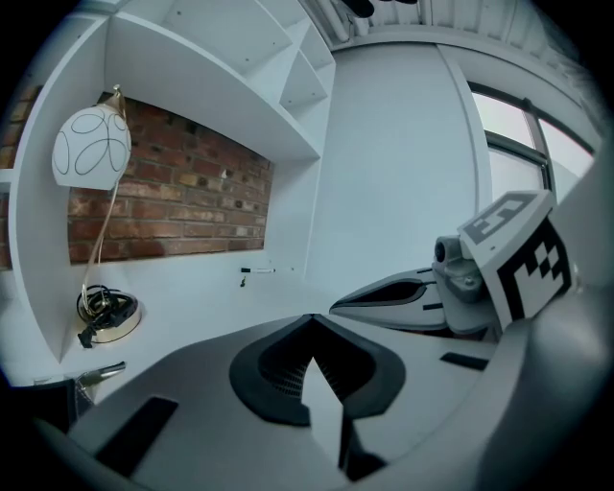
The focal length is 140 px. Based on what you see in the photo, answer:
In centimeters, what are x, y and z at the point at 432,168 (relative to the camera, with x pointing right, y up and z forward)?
(41.0, 24.9, 36.8)

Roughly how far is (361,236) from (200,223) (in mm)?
576

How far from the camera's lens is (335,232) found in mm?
522

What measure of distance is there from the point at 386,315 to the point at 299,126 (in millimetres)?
508

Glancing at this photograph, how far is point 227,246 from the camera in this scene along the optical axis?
57.6 cm

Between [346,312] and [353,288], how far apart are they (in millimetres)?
413

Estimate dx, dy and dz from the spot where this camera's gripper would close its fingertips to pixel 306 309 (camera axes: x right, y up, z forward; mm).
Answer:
(-16, -127, 260)

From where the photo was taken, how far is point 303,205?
571 millimetres

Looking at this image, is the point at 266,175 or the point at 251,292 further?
the point at 266,175

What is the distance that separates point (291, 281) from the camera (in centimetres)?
55.7

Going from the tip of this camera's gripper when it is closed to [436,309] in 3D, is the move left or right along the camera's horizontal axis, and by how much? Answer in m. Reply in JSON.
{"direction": "right", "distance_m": 0.076}

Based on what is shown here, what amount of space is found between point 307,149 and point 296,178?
135 mm

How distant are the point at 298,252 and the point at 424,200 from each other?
0.49 meters

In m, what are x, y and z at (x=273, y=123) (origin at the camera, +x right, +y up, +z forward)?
(-0.101, 0.340, 0.339)

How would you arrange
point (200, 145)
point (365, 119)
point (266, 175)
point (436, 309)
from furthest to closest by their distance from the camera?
point (266, 175)
point (365, 119)
point (200, 145)
point (436, 309)

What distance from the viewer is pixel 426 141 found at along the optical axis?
36.5 centimetres

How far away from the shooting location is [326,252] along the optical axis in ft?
1.77

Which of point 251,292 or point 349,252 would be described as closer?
point 251,292

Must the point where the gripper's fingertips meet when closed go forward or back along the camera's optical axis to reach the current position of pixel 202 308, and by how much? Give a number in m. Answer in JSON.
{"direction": "forward", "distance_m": 0.167}

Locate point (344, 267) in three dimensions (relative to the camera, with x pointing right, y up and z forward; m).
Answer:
(0.128, -0.089, 0.511)

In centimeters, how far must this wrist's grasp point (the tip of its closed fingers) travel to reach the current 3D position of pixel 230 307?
30.3

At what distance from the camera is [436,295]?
83 mm

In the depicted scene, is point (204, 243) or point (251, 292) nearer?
point (251, 292)

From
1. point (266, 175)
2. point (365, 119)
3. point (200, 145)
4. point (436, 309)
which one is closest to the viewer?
point (436, 309)

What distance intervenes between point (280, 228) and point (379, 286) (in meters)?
0.54

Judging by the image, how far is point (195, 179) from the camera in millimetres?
402

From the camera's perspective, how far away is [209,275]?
1.444 ft
